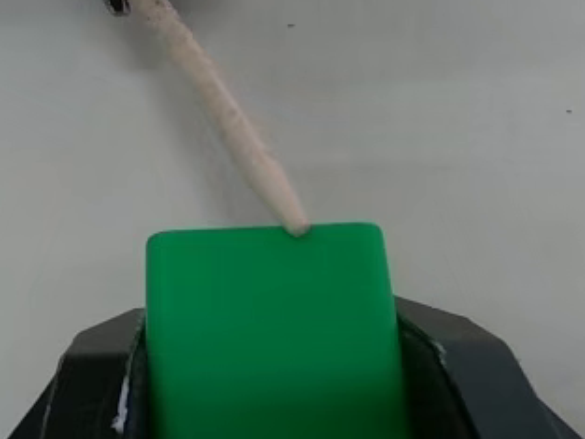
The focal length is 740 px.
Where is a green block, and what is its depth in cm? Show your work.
Pixel: (273, 344)
Edges: (150, 367), (398, 350)
Apparent size = sqrt((398 - 150)^2 + (367 - 350)^2) = 249 px
Real size: about 2.6 cm
Depth = focal length * real size / apparent size = 740 * 2.6 / 249 = 7.7 cm
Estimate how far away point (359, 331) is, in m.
0.078
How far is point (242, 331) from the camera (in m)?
0.079
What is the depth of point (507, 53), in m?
0.121
